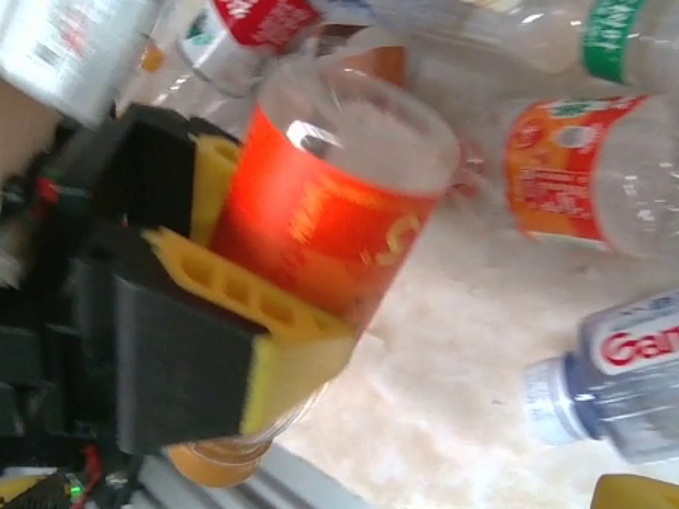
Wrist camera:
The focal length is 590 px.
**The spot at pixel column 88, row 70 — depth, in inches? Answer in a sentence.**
In camera coordinates, the spot at pixel column 88, row 70 has a depth of 5.3in.

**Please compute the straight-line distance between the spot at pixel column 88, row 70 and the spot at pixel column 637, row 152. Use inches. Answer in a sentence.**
A string stretched from the spot at pixel column 88, row 70 to the spot at pixel column 637, row 152 would measure 6.6in.

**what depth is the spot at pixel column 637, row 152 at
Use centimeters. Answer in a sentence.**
The camera sees the spot at pixel column 637, row 152 at a depth of 19.8cm.

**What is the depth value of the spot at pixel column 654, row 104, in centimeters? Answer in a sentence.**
The spot at pixel column 654, row 104 sits 21.2cm from the camera.

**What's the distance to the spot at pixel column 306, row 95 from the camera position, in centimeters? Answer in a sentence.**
From where the picture was taken, the spot at pixel column 306, row 95 is about 15.3cm away.

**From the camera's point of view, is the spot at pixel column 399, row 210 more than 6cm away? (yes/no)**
Yes.

